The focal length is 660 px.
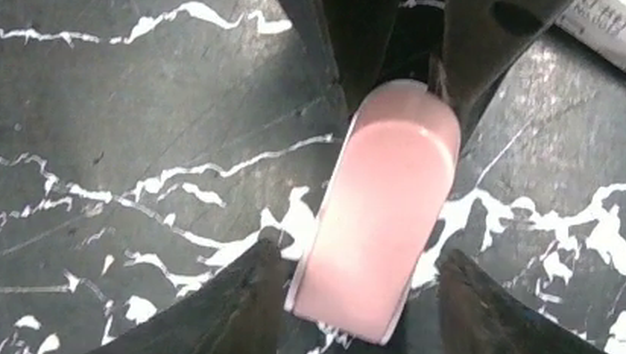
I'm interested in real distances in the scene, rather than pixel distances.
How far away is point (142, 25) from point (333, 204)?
87 mm

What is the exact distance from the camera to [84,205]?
185mm

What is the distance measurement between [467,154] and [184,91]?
80 millimetres

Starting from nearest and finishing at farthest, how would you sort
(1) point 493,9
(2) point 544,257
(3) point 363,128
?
(1) point 493,9 → (3) point 363,128 → (2) point 544,257

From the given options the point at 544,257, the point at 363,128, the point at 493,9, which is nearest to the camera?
the point at 493,9

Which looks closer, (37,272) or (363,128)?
(363,128)

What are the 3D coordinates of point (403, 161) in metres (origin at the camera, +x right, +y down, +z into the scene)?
(0.017, -0.003, 0.124)

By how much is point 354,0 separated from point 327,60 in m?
0.016

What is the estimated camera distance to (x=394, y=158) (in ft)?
0.407

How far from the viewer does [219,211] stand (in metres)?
0.183

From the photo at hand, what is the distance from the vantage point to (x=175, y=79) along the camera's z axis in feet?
0.605

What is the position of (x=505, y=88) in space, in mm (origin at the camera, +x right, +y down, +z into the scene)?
(54, -24, 178)

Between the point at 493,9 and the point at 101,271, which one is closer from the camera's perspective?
the point at 493,9

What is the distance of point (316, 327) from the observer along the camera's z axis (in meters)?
0.180

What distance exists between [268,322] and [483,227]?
0.081 m

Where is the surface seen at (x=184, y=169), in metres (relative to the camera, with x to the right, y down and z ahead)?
(-0.035, -0.002, 0.184)

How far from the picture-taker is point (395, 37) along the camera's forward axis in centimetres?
18.1

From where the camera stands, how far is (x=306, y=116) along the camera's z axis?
182 mm

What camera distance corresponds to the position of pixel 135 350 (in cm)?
8.4

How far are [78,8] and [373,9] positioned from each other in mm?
88

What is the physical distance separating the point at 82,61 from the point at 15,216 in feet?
0.151

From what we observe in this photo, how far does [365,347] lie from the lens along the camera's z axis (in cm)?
17.9

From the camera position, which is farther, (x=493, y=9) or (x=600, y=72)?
(x=600, y=72)
